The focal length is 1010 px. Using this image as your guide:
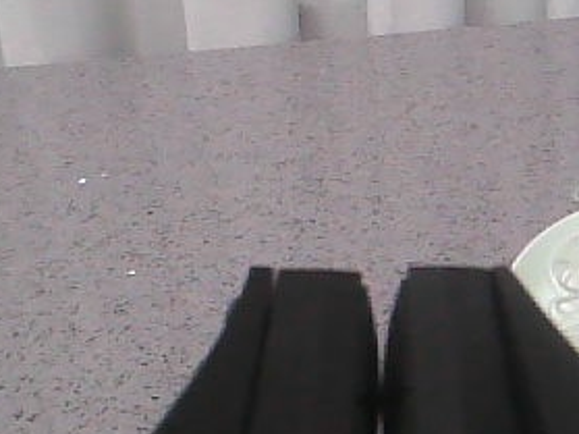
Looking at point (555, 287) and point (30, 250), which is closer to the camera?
point (555, 287)

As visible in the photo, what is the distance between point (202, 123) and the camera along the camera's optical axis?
63.1 centimetres

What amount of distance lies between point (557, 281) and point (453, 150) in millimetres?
149

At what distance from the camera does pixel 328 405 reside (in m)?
0.091

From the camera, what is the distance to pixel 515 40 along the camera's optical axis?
0.690 meters

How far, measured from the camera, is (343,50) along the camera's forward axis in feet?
2.330

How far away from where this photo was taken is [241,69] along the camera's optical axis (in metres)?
0.700

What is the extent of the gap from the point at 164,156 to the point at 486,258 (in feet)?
0.703

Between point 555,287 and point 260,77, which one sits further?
point 260,77

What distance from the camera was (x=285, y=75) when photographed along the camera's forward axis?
2.233 ft

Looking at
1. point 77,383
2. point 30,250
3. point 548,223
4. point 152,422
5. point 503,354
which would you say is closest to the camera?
point 503,354

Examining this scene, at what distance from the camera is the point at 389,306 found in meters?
0.448

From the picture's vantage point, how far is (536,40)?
0.686 m

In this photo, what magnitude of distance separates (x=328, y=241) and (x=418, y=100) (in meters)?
0.164

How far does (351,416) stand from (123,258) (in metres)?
0.427

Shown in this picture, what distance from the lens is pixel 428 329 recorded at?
10.4 centimetres

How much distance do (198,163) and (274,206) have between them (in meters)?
0.072

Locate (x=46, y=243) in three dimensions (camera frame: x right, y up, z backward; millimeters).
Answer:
(-120, -12, -529)

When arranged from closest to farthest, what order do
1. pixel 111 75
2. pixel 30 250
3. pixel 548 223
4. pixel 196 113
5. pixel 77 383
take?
pixel 77 383
pixel 548 223
pixel 30 250
pixel 196 113
pixel 111 75

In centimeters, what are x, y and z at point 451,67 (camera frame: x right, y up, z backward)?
(10.7, 9.9, -66.4)

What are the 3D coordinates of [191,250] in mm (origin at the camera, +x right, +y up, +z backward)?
(-47, -16, -506)

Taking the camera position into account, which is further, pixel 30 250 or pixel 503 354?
pixel 30 250
